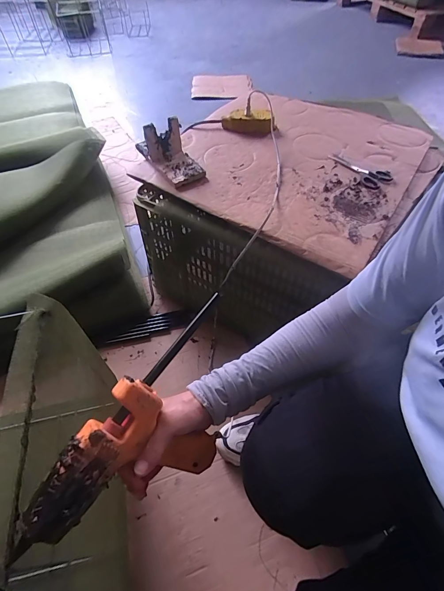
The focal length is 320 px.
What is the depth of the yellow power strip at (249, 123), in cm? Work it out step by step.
Edge pixels: (221, 123), (270, 123)
True span ≈ 12.8 cm
Apparent span = 270 - 221 = 49 px
Depth = focal length × true span / apparent span = 320 × 12.8 / 49 = 83.6 cm
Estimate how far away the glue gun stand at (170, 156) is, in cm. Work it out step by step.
Edge pixels: (151, 123), (184, 186)
True span ≈ 15.9 cm
Apparent span = √((184 - 151)² + (186 - 123)²) = 71 px
Depth = focal length × true span / apparent span = 320 × 15.9 / 71 = 71.7 cm
